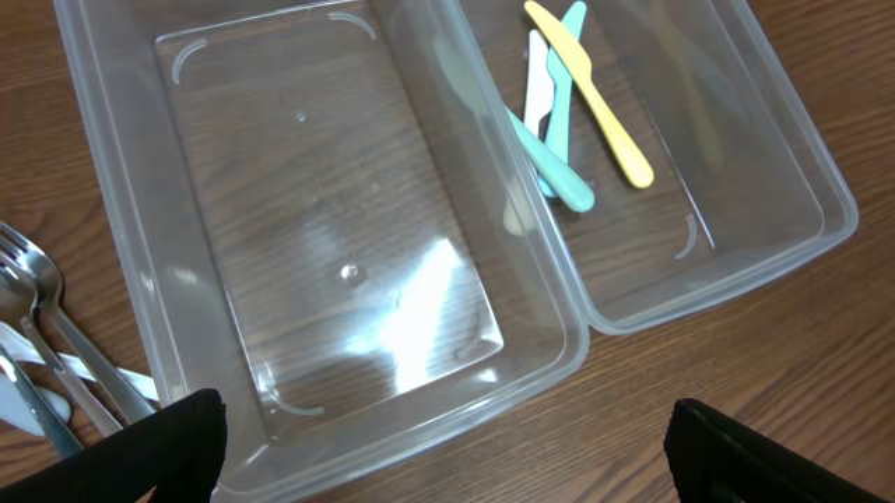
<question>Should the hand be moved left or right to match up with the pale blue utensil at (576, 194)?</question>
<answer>right</answer>
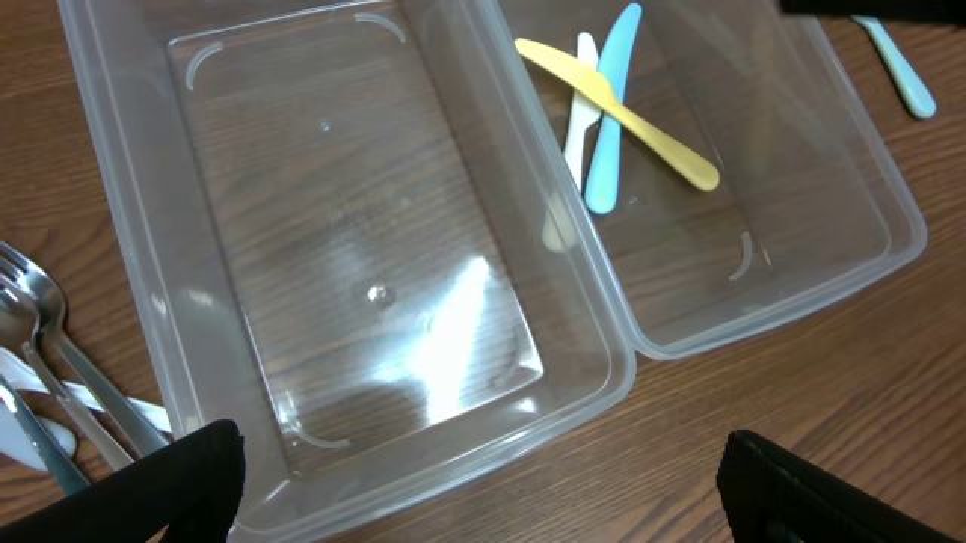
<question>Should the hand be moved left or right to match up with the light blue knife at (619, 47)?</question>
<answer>right</answer>
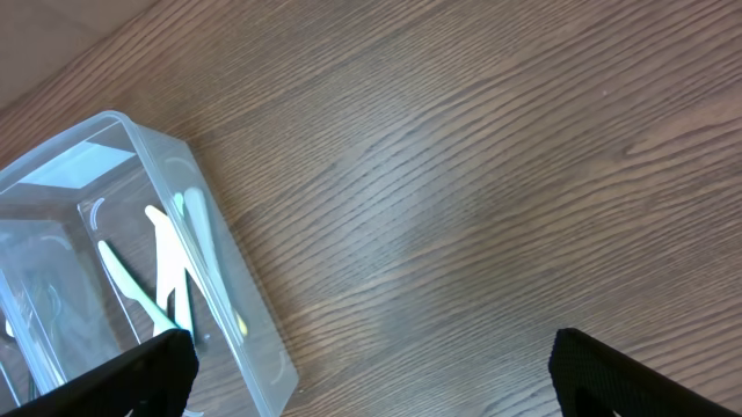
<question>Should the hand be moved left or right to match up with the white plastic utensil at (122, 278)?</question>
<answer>left</answer>
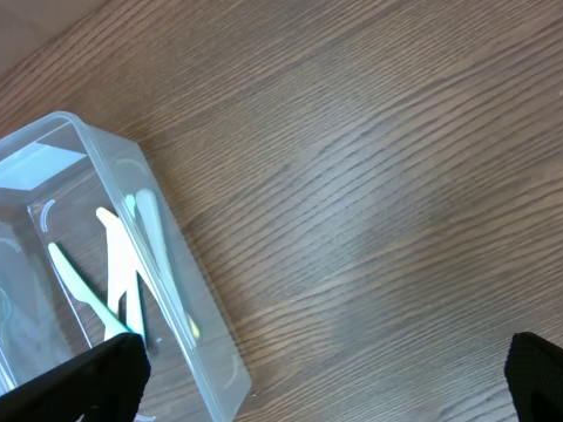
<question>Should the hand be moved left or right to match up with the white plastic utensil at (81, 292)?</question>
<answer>left</answer>
